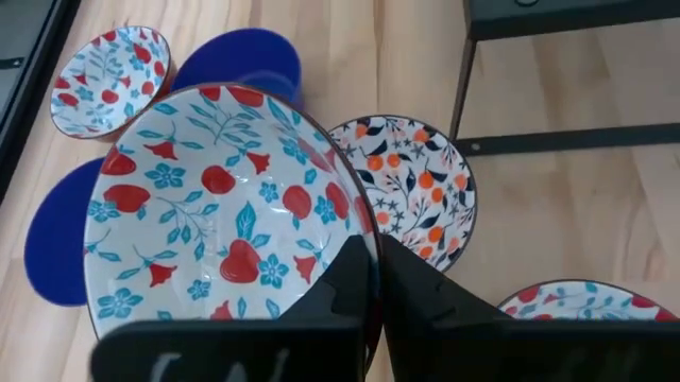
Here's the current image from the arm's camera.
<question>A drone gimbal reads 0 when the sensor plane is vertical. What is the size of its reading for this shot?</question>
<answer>Approximately 66°.</answer>
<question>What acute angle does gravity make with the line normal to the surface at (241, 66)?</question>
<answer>Approximately 75°.</answer>
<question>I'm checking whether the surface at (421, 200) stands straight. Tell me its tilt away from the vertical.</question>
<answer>Approximately 59°.</answer>
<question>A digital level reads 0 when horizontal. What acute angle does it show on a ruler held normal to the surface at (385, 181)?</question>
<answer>Approximately 68°.</answer>
